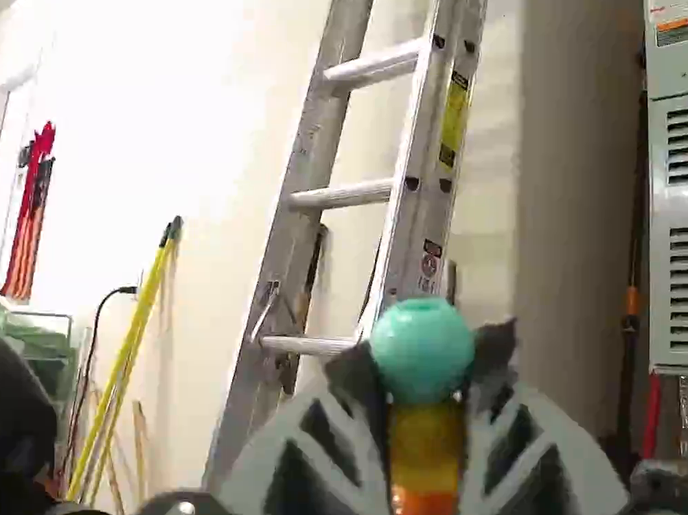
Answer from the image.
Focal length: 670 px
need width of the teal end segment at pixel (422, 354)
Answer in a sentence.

I'd put it at 0.015m.

